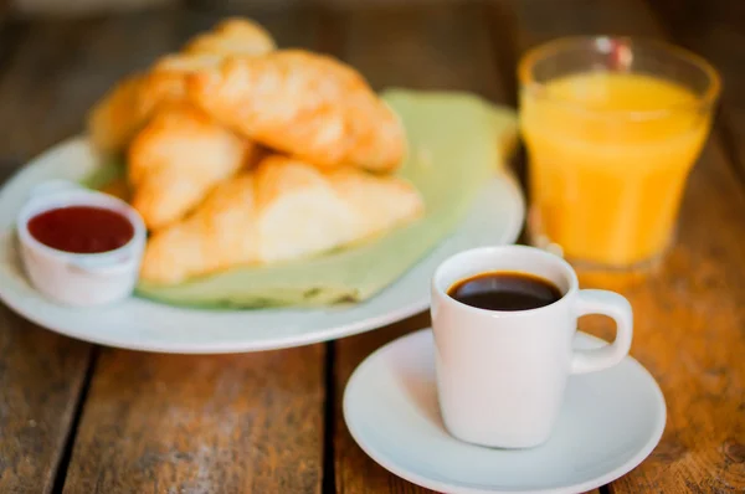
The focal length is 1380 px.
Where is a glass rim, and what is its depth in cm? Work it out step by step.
Location: (627, 40)
Opposite edges: (518, 65), (719, 85)
Span in the image = sqrt((719 - 518)^2 + (85 - 65)^2) = 202 px
Actual span ≈ 9.4 cm
Distance from the camera = focal length * actual span / span in the image = 1380 * 9.4 / 202 = 64.2 cm
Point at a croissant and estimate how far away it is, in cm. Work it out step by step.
Location: (279, 217)
Opposite edges: (145, 252), (414, 188)
Span in the image = sqrt((414 - 145)^2 + (252 - 188)^2) = 277 px
Actual span ≈ 12.0 cm
Distance from the camera = focal length * actual span / span in the image = 1380 * 12.0 / 277 = 59.8 cm
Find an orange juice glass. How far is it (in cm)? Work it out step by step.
Location: (610, 144)
Opposite edges: (592, 263), (627, 40)
Span in the image = sqrt((627 - 592)^2 + (263 - 40)^2) = 226 px
Actual span ≈ 10.4 cm
Distance from the camera = focal length * actual span / span in the image = 1380 * 10.4 / 226 = 63.5 cm
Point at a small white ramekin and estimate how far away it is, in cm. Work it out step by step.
Location: (77, 266)
Opposite edges: (27, 201), (128, 296)
Span in the image = sqrt((128 - 27)^2 + (296 - 201)^2) = 139 px
Actual span ≈ 5.7 cm
Distance from the camera = focal length * actual span / span in the image = 1380 * 5.7 / 139 = 56.6 cm
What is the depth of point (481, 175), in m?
0.656
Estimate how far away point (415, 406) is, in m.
0.518
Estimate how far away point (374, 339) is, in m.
0.577
